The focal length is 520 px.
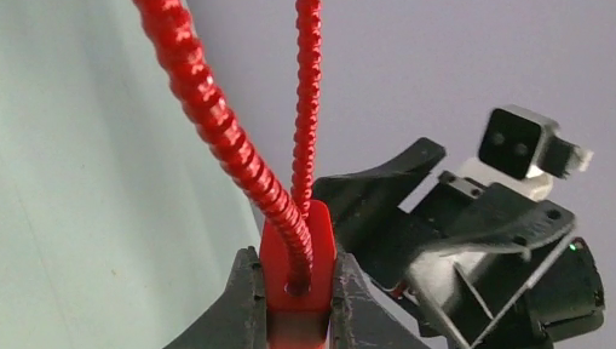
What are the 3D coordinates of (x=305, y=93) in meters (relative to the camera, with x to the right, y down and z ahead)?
(-0.001, -0.019, 0.122)

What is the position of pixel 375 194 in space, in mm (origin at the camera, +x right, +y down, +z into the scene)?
(42, 13, 323)

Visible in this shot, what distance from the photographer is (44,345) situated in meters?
0.35

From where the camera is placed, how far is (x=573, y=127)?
72.6 cm

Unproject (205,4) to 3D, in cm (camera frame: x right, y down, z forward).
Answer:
(-16.7, -27.5, 85.9)

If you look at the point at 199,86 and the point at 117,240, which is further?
the point at 117,240

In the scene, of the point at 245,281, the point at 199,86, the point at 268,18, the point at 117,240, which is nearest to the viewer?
the point at 199,86

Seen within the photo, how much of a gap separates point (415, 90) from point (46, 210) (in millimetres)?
547

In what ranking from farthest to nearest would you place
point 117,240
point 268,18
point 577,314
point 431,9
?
point 268,18
point 431,9
point 117,240
point 577,314

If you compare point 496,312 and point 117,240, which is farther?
point 117,240

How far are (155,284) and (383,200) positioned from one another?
27.3cm

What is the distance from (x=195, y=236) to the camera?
1.986ft

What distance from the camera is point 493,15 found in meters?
0.75

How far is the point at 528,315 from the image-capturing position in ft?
1.17

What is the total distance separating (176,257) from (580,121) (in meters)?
0.57

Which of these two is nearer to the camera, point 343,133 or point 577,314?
point 577,314

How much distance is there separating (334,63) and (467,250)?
1.958 ft

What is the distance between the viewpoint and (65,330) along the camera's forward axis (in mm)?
377

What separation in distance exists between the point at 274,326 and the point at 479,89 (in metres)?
0.73

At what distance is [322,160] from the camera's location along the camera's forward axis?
81.6 cm

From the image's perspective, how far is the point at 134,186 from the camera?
1.714 ft

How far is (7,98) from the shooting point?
0.40m
